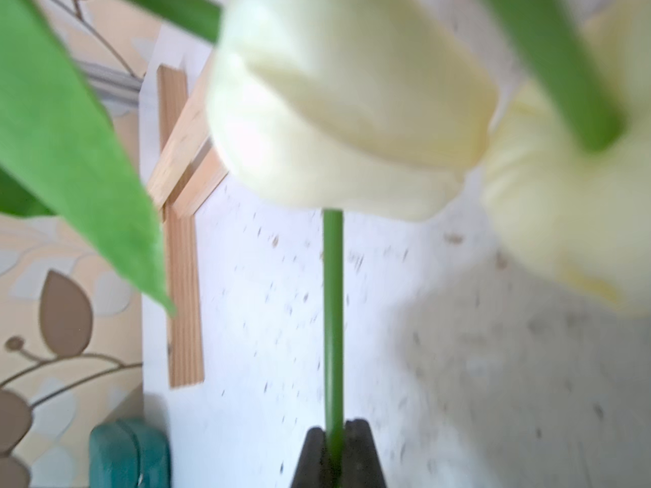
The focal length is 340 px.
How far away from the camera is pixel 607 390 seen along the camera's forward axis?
0.240ft

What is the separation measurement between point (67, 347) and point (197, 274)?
0.30m

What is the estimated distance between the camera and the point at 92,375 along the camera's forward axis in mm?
466

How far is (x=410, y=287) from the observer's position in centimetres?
11.7

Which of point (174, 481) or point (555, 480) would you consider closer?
point (555, 480)

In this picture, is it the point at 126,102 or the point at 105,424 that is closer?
the point at 105,424

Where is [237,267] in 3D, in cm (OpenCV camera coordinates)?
(-5.8, 1.5, 22.9)

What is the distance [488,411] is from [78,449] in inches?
21.36

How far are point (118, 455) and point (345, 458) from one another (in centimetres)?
34.2

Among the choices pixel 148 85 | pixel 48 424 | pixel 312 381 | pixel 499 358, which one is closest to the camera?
pixel 499 358

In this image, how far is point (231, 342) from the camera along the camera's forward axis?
0.765ft

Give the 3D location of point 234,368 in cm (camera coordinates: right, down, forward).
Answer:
(-6.1, 7.8, 22.8)

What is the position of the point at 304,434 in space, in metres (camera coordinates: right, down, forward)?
(-0.010, 0.086, 0.162)

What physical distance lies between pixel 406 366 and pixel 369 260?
0.04m

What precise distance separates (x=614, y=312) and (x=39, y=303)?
579 millimetres

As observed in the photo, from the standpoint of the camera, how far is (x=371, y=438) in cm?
8.7

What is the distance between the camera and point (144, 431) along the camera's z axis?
35.9 cm

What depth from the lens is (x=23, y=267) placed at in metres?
0.45

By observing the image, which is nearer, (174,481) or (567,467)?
(567,467)

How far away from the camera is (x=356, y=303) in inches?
5.41

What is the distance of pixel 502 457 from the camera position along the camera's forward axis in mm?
90

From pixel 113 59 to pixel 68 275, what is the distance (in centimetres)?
29.5

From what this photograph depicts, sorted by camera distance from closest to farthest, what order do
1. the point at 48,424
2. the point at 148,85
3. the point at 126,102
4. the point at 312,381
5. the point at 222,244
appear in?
the point at 312,381
the point at 222,244
the point at 48,424
the point at 148,85
the point at 126,102
